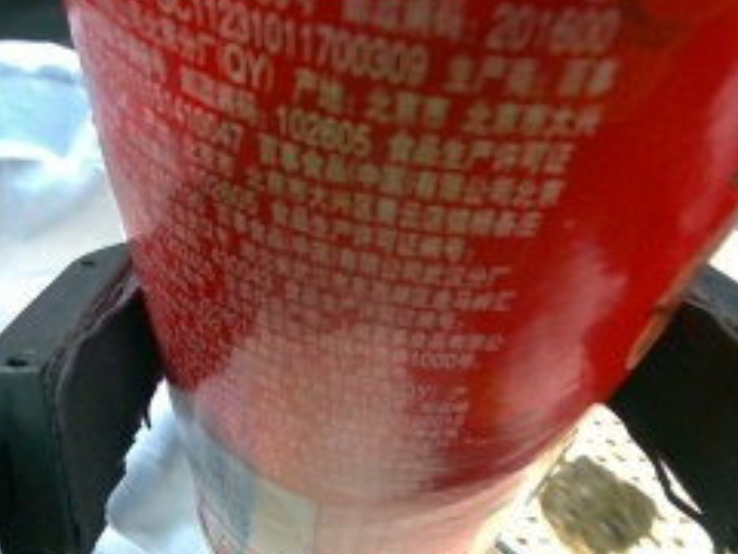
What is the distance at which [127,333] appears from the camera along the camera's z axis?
8.2 centimetres

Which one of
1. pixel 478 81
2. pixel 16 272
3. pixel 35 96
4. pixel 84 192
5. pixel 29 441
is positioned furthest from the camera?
pixel 16 272

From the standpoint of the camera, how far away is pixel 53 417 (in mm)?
67

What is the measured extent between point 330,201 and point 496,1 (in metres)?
0.017

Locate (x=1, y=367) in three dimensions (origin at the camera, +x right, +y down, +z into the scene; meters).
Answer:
(-0.037, 0.009, 0.065)

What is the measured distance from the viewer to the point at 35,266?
1.108 feet

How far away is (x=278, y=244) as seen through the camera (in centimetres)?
5.0

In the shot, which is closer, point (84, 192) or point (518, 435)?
point (518, 435)

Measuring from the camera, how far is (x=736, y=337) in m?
0.078

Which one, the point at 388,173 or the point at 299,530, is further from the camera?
the point at 299,530

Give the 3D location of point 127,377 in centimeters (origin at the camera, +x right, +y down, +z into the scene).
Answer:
(-3.0, 1.3, 8.3)

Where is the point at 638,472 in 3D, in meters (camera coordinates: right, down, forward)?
(0.150, 0.110, 0.389)

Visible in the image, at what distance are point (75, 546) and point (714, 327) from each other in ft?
0.253

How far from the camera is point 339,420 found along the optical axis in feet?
0.215

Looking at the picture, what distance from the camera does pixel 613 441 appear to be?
39.6 cm

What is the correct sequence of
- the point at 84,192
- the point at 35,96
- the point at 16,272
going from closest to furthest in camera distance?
the point at 35,96 < the point at 84,192 < the point at 16,272

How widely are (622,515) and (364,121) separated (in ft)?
1.274

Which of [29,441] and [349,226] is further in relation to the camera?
[29,441]

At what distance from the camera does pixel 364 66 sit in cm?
3.7

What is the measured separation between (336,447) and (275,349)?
0.051 ft

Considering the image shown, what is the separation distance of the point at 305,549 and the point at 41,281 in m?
0.310

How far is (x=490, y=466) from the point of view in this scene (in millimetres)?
75

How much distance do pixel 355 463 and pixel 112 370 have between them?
31mm
